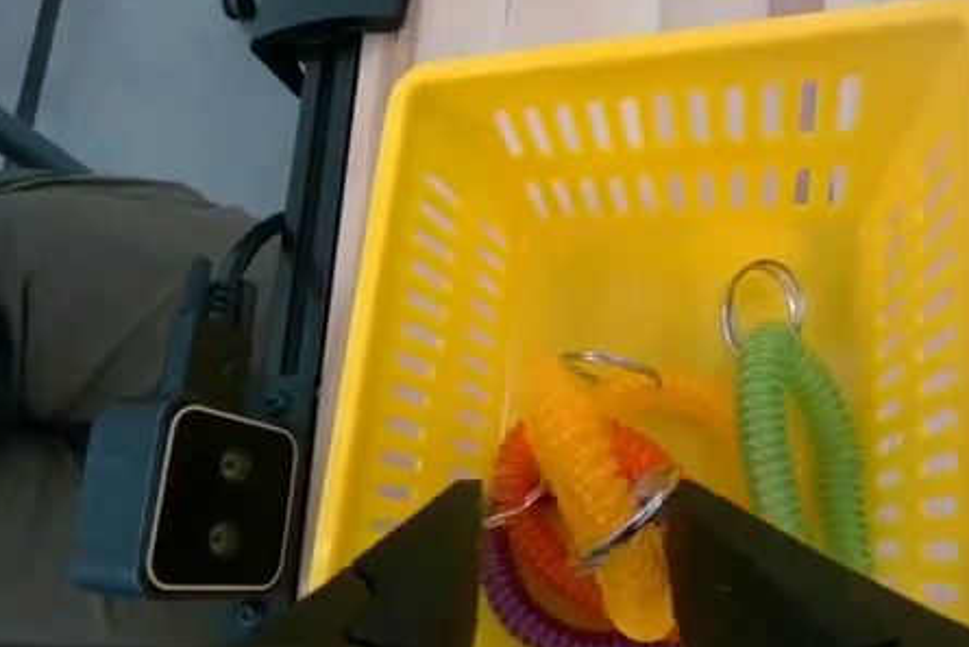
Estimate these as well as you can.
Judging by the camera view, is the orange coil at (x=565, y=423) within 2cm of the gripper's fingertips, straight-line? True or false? false
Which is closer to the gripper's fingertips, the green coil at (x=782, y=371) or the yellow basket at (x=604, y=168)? the green coil
